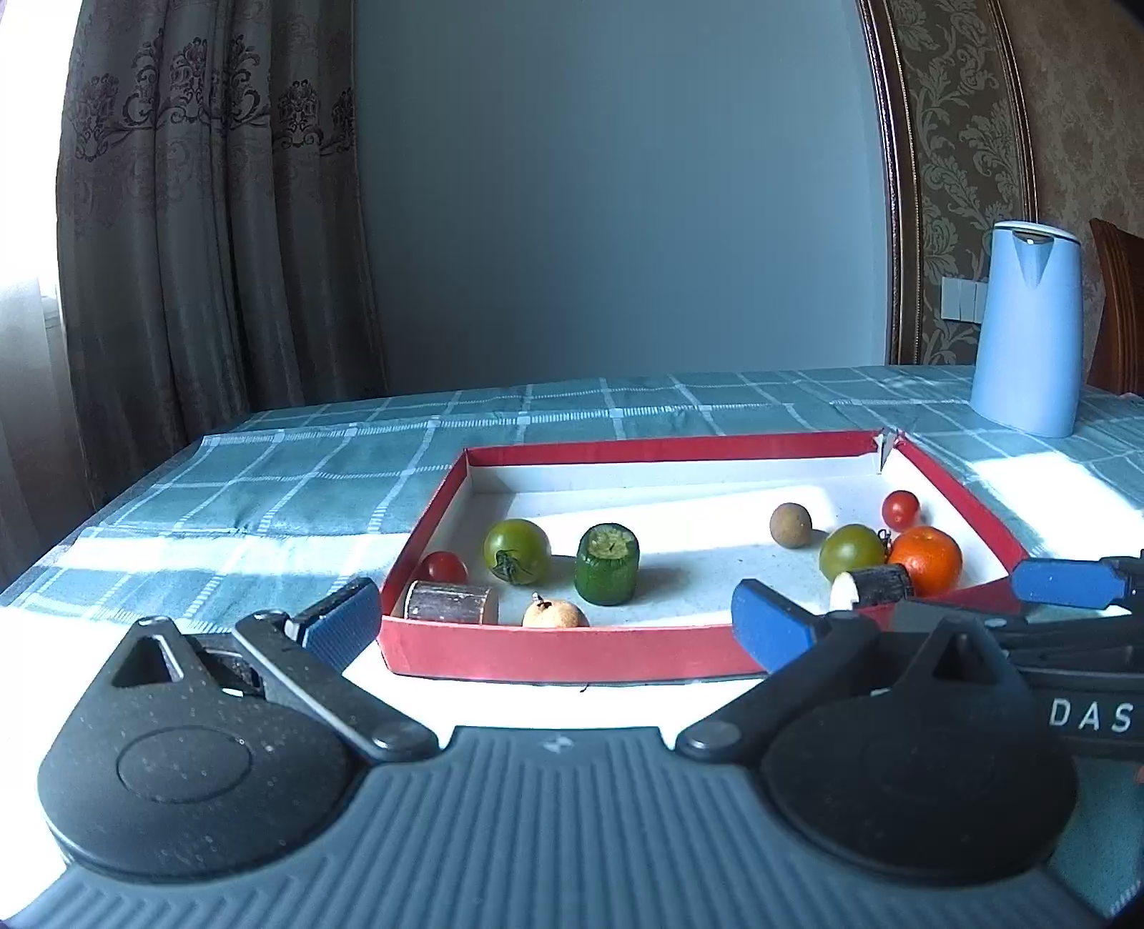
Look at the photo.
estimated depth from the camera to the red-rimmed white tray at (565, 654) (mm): 193
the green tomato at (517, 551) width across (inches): 1.4
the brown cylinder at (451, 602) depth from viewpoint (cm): 20.9
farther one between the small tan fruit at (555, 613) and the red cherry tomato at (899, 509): red cherry tomato
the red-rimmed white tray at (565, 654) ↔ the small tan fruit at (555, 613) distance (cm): 2.1
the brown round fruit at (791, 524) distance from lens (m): 0.275
